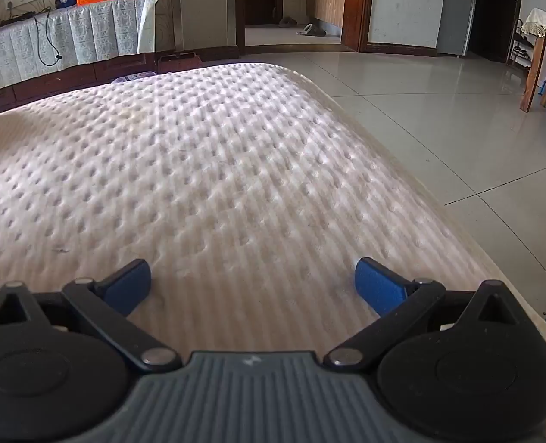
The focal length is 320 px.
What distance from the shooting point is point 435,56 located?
7.912 ft

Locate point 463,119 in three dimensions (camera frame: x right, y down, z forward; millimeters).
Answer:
(1073, -532, 1485)

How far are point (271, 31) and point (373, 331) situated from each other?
2975mm

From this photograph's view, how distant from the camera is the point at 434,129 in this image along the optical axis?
4.470ft

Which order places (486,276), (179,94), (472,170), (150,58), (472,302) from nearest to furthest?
(472,302), (486,276), (179,94), (472,170), (150,58)

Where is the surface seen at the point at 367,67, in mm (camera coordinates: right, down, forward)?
(664, -1033, 1945)

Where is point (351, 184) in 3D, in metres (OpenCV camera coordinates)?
(0.053, -0.024, 0.212)

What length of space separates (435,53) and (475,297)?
10.305 ft

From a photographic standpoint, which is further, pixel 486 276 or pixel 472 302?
pixel 486 276

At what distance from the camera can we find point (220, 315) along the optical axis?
142 mm

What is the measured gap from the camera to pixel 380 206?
197 millimetres

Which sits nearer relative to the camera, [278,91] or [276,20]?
[278,91]

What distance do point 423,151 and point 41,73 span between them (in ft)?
6.092

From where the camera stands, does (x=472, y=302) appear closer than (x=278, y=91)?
Yes

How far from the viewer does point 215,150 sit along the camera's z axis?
0.240 m

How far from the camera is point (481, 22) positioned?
2.470 meters

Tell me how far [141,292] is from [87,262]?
0.057 meters

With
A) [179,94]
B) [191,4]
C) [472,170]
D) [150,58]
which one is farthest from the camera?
[191,4]

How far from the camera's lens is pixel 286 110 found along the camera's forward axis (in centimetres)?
29.1

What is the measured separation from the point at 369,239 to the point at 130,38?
1.575m

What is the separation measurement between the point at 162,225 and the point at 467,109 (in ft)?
6.526

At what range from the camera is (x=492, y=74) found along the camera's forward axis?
2.312m

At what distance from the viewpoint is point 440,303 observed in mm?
81
